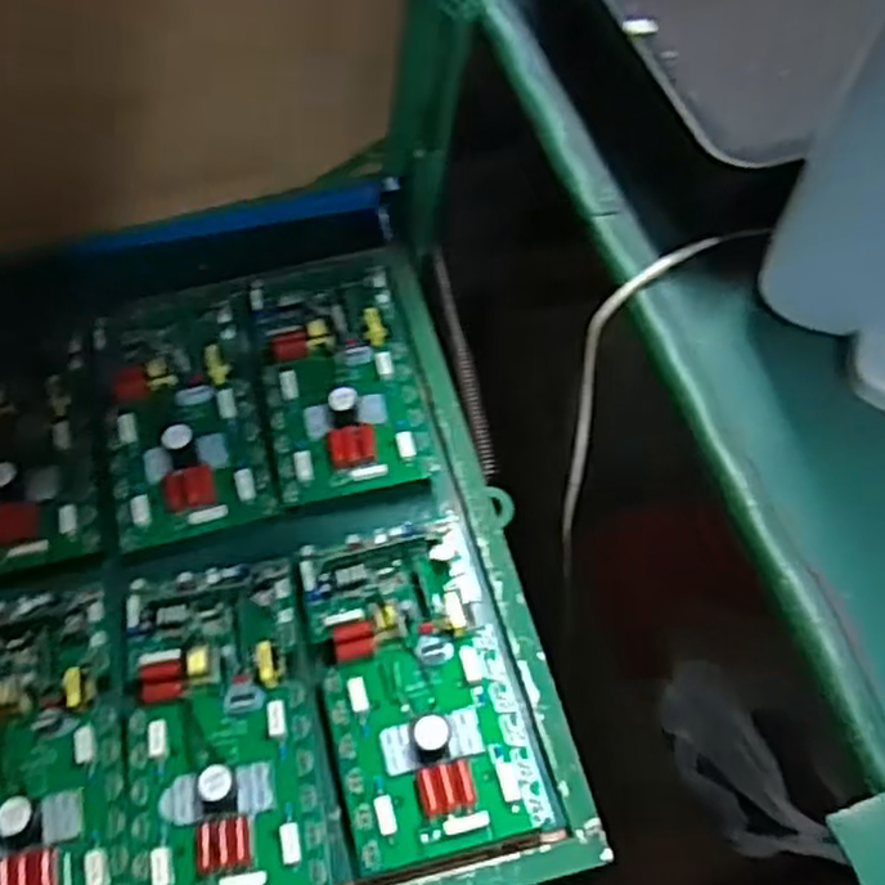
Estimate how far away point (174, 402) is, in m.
0.734
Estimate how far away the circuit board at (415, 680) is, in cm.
61.7
